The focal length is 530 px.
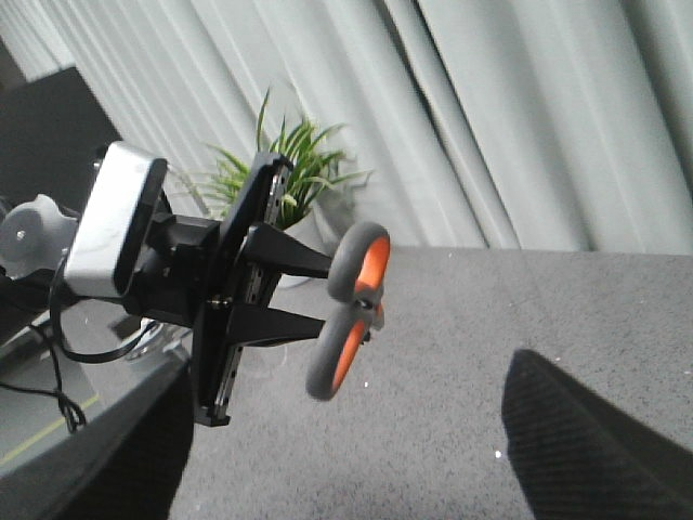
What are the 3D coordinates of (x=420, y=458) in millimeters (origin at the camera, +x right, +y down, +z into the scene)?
(71, 213, 542)

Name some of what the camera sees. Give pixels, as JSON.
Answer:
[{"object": "green leafy potted plant", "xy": [295, 177]}]

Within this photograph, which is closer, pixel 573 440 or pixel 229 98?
pixel 573 440

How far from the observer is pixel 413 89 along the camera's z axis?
2.827ft

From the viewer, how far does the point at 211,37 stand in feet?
4.068

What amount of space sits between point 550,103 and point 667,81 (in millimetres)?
143

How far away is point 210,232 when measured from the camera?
28.6cm

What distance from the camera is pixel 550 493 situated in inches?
3.70

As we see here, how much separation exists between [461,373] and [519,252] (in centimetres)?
28.0

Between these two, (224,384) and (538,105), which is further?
(538,105)

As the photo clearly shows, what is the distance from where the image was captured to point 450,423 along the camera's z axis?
1.868 feet

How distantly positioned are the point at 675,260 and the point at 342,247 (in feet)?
1.868

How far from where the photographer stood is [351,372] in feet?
2.465

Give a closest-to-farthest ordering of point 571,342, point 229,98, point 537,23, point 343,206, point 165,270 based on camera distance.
point 165,270
point 571,342
point 537,23
point 343,206
point 229,98

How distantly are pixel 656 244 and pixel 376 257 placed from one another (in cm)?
57.8

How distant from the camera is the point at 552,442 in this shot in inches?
3.61

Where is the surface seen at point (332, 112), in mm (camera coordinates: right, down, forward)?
(-35, -269, 1045)

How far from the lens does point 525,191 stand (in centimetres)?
77.4
